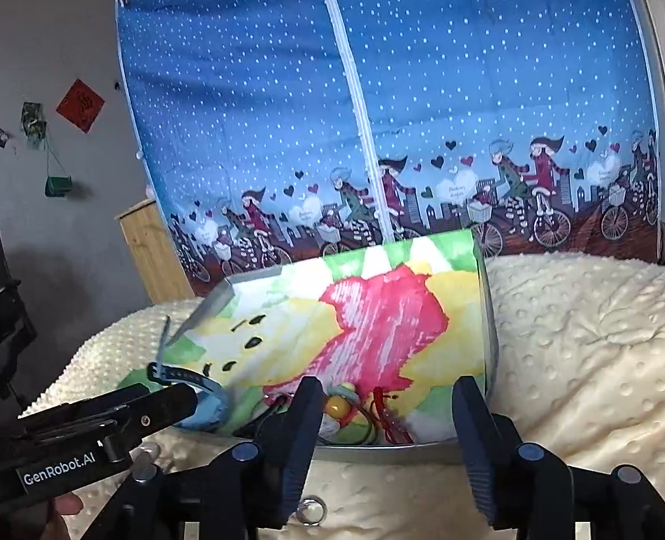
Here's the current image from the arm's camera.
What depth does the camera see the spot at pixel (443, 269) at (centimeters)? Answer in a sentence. From where the picture was taken, the spot at pixel (443, 269) is about 36.3 cm away.
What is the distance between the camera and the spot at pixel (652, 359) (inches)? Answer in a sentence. The distance between the lens and the spot at pixel (652, 359) is 6.5 in.
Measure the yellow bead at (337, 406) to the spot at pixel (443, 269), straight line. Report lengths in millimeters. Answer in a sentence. The spot at pixel (443, 269) lies at a distance from the yellow bead at (337, 406) of about 195 mm.
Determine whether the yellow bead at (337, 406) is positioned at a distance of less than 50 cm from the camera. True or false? True.
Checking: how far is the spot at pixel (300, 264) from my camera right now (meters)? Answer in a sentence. The distance from the camera to the spot at pixel (300, 264) is 0.450 m.
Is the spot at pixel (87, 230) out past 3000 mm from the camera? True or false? False.
